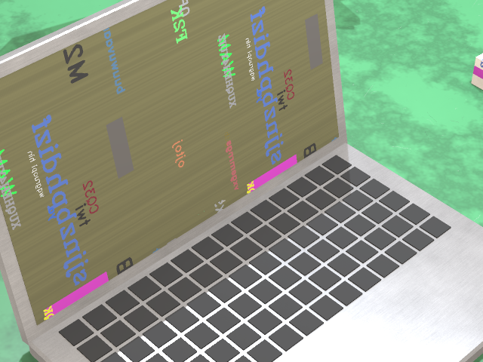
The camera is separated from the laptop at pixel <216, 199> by 0.777 m.
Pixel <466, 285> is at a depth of 0.742 m.
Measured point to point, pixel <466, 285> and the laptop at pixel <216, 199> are 0.182 m apart.
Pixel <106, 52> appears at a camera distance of 0.670 m.
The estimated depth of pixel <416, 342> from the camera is 0.703 m.
